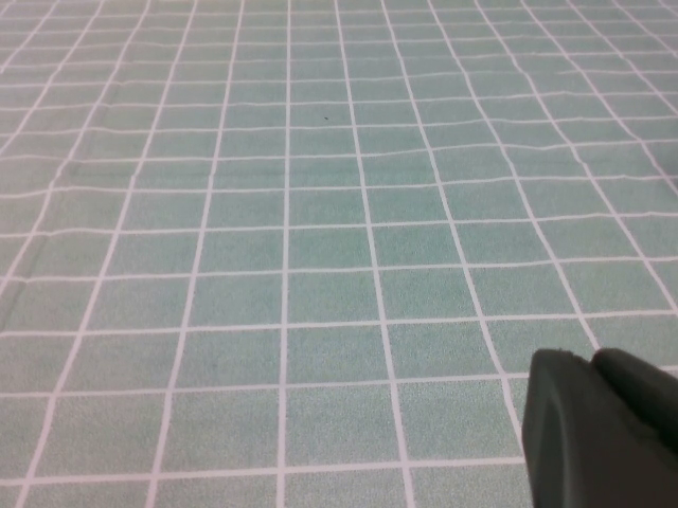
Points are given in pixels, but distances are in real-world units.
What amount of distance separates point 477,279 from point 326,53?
0.943 feet

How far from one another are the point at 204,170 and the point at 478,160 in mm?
173

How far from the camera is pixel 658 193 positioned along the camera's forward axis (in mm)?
386

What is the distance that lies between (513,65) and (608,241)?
225 millimetres

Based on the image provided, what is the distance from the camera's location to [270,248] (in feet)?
1.135

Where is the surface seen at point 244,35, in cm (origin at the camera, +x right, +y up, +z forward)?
(-7.9, 20.1, 55.8)

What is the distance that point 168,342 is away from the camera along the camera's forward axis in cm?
29.5

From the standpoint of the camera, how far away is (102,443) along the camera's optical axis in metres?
0.255

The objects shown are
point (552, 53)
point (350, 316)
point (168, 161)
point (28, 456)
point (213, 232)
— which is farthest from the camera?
point (552, 53)

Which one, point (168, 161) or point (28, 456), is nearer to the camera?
point (28, 456)

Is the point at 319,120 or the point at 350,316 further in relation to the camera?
the point at 319,120

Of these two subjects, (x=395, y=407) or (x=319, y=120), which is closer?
(x=395, y=407)

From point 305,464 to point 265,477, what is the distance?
1.6cm

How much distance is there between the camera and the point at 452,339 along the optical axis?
0.976ft

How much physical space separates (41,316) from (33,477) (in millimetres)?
88

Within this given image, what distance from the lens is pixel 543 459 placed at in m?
0.077

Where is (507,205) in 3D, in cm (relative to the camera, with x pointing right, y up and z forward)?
(10.0, 3.7, 37.6)

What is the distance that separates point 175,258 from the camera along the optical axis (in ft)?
1.112

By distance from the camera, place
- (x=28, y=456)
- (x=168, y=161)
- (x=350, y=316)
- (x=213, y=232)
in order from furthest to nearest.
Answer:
(x=168, y=161) > (x=213, y=232) > (x=350, y=316) > (x=28, y=456)

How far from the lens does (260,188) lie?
387 mm

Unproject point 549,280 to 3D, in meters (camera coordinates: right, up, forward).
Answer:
(0.108, -0.006, 0.328)

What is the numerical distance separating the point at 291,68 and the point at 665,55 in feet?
1.015

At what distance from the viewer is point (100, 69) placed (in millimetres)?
506
